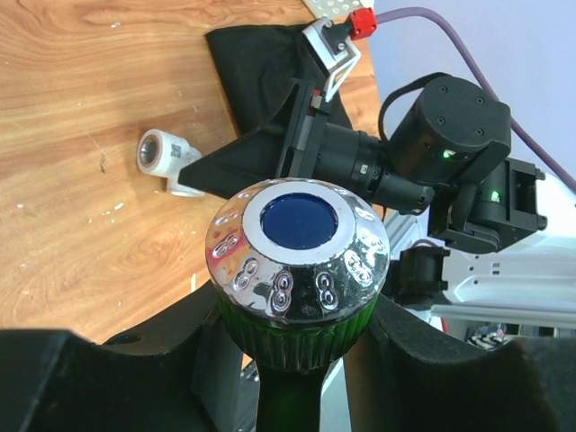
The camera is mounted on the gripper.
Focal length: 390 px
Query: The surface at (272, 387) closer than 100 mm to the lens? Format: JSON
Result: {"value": true}
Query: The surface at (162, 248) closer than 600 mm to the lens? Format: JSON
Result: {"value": true}
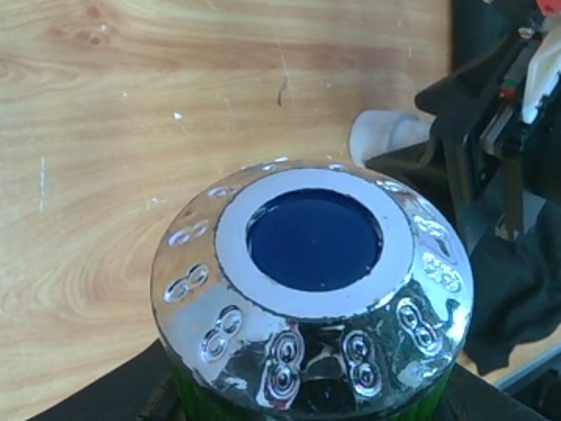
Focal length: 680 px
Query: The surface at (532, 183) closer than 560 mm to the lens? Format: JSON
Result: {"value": true}
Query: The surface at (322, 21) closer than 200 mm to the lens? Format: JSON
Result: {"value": false}
